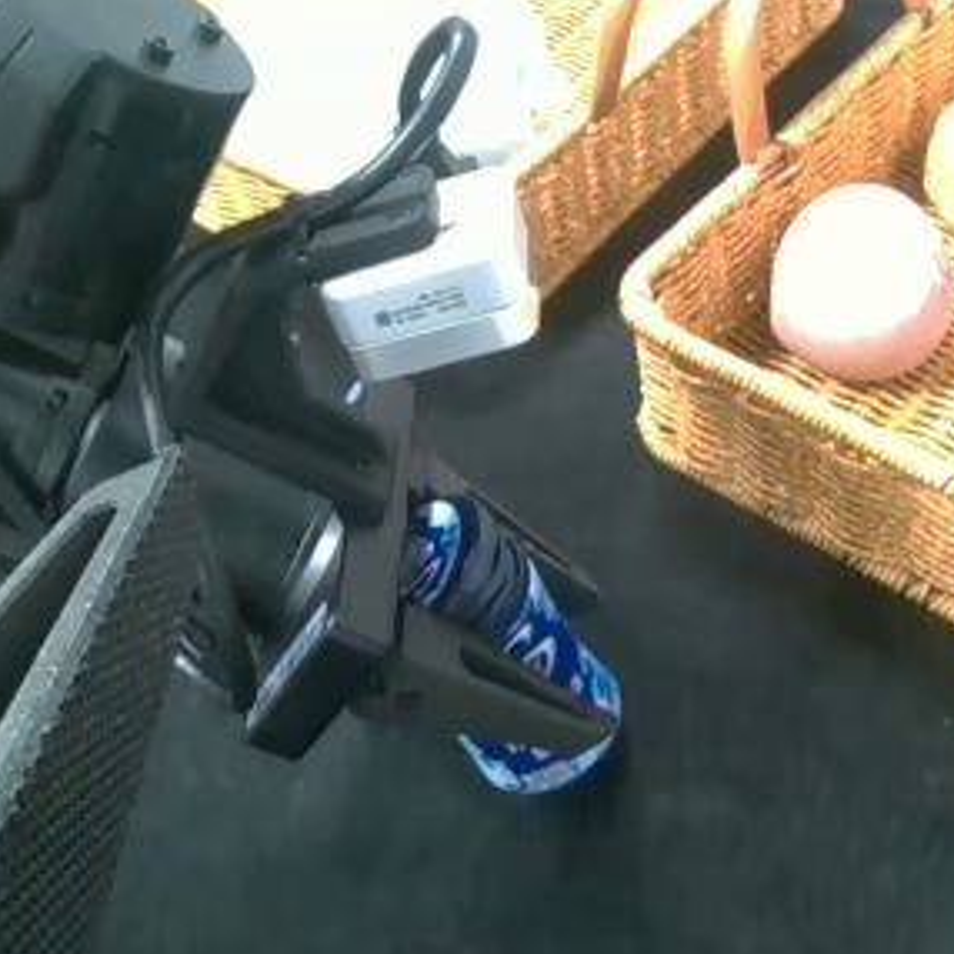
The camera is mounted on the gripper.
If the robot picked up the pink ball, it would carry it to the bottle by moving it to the left in the frame.
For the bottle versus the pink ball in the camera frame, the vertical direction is down.
